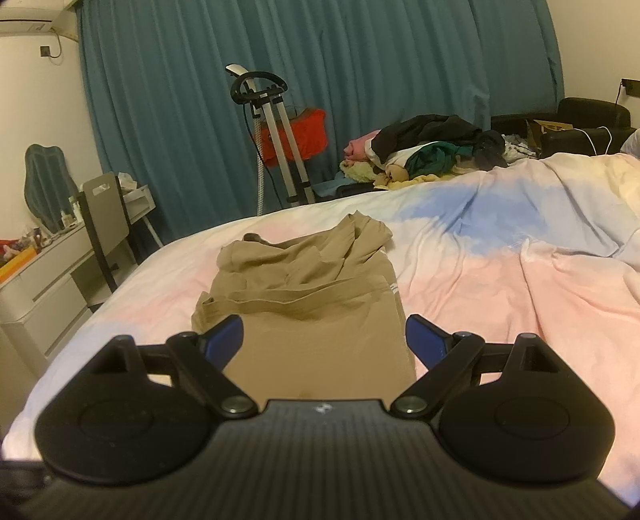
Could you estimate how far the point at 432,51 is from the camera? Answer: 1.23 m
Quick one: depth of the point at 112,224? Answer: 1.14 m
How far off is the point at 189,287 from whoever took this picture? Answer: 0.48 m
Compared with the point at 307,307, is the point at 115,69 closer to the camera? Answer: No
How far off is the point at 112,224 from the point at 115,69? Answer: 1.08 m
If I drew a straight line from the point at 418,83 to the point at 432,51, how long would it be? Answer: 0.20 m
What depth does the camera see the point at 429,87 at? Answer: 1.33 m
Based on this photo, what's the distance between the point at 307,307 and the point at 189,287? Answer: 0.27 m
